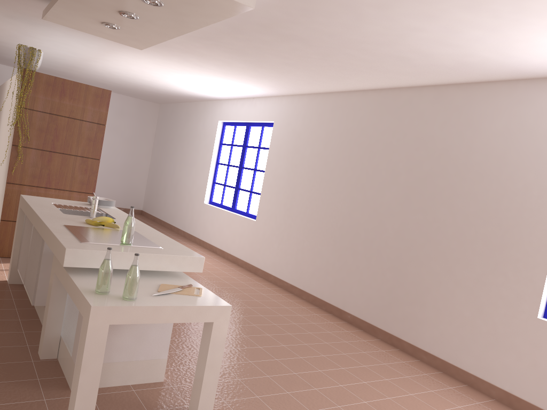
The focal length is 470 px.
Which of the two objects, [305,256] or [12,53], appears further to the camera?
[12,53]

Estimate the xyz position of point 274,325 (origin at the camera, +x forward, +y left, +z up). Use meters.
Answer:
(4.45, -0.01, -1.14)

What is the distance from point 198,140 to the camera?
8.63 metres

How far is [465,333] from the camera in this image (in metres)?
3.93

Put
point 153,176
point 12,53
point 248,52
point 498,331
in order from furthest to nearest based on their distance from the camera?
1. point 153,176
2. point 12,53
3. point 248,52
4. point 498,331

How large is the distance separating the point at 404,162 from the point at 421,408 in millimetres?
2322

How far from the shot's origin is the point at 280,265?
242 inches

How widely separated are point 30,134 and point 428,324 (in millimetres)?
4417

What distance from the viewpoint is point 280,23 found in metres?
3.52

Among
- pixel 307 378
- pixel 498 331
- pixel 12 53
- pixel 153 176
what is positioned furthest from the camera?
pixel 153 176

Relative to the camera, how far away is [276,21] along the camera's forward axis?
3.47 m

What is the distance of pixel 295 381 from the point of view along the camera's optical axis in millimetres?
3300

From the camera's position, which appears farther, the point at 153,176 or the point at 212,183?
the point at 153,176

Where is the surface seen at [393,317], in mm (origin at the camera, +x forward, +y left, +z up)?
(4544, -1155, -1084)

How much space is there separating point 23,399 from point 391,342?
3.20 meters

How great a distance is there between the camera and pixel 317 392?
319cm

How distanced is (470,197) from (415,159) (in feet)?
2.35

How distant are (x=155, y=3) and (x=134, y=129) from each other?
295 inches

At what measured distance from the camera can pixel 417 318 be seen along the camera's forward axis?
433 cm

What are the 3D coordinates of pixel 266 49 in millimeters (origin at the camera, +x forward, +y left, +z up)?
(4300, 61, 1414)

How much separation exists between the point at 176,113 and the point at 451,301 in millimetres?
7133

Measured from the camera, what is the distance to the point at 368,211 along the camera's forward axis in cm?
498

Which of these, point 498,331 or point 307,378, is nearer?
point 307,378
